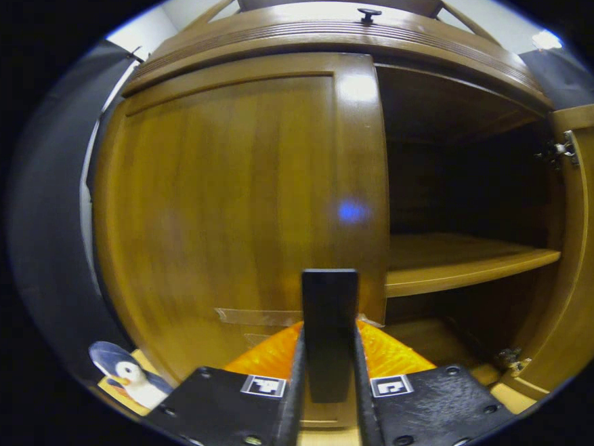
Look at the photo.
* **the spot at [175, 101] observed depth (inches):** 6
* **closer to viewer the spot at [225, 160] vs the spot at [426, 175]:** spot at [225, 160]
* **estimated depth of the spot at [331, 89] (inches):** 5
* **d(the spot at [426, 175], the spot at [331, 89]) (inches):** 16
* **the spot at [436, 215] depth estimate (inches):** 17
